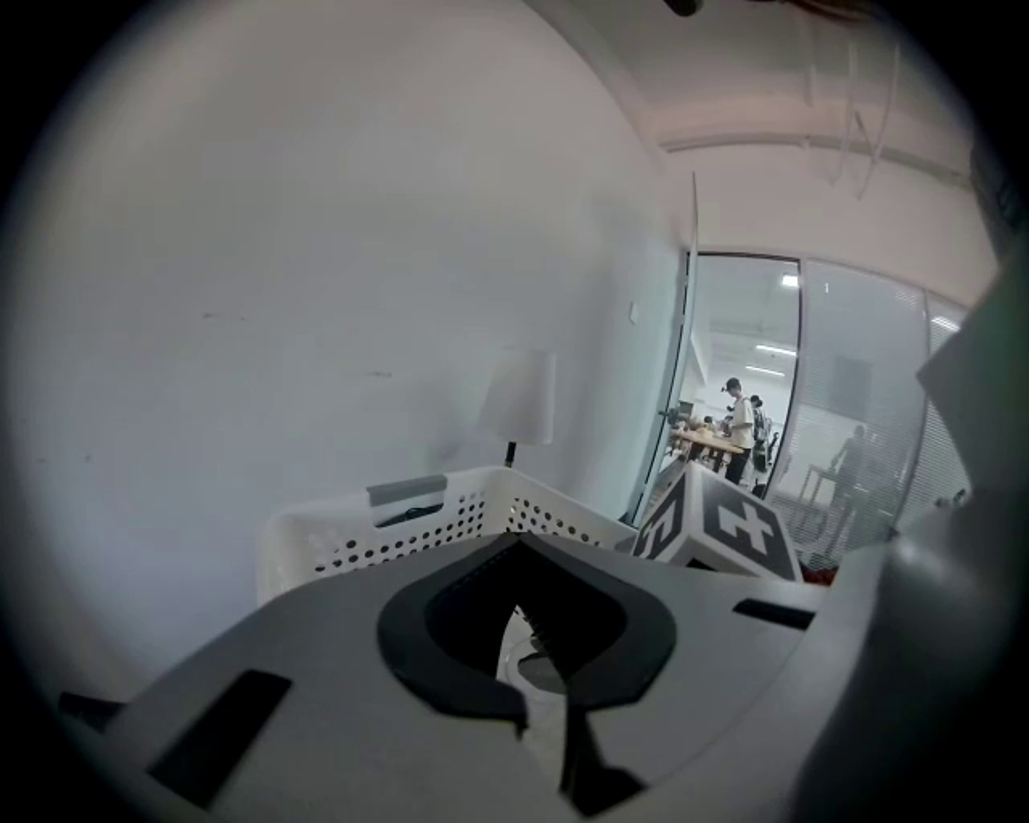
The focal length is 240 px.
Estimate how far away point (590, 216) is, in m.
0.670
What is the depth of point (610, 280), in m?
0.830
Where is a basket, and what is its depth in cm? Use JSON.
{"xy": [312, 540], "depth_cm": 14.8}
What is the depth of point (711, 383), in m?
2.674
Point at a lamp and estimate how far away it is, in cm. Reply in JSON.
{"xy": [520, 399], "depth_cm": 45.2}
